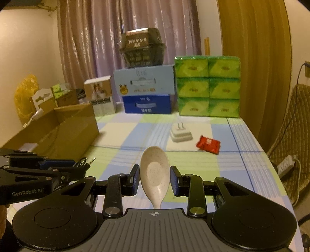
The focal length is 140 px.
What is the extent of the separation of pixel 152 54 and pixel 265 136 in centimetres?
87.9

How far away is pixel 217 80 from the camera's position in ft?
1.627

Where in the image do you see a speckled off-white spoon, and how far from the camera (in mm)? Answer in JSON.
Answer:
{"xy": [154, 172], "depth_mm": 139}

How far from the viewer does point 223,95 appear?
20.35 inches

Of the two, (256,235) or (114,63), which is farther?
(114,63)

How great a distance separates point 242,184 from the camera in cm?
26.9

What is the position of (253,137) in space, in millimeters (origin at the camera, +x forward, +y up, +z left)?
(414, -13, -340)

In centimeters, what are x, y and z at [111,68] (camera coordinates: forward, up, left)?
(158.6, 79.6, 52.2)

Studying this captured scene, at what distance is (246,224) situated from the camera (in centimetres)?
4.1

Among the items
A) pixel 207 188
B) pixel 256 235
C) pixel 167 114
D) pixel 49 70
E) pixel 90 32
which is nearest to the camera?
pixel 256 235

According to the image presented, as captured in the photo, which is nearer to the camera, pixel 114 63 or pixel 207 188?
pixel 207 188

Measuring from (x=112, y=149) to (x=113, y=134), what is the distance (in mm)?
101

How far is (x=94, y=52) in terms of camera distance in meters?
1.464

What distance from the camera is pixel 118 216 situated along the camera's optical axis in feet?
0.180

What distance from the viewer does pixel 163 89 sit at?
23.28 inches

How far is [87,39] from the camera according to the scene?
53.34 inches

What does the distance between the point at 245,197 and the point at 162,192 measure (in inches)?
3.17

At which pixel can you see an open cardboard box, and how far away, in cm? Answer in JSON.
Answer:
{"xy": [64, 128], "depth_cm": 33.6}

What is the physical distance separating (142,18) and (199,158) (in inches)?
63.41
